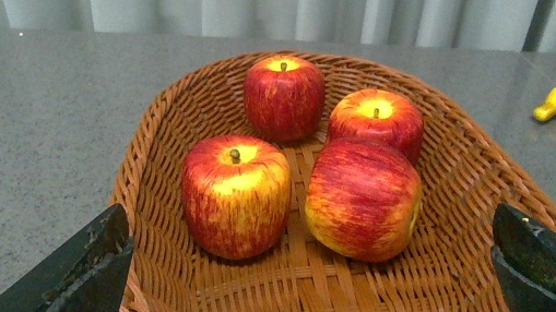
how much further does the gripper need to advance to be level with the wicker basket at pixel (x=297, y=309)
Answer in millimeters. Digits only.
77
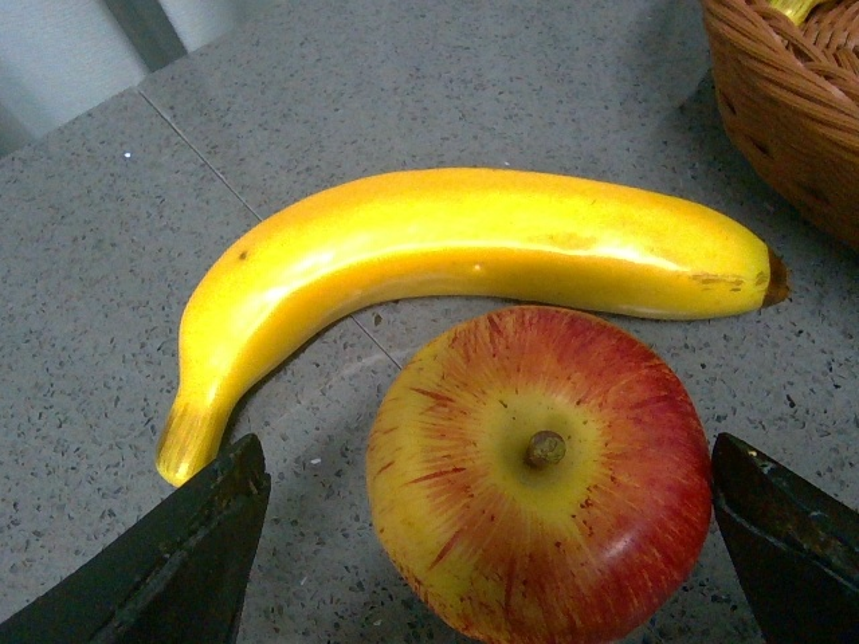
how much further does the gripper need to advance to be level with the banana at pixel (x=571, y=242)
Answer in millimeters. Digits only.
68
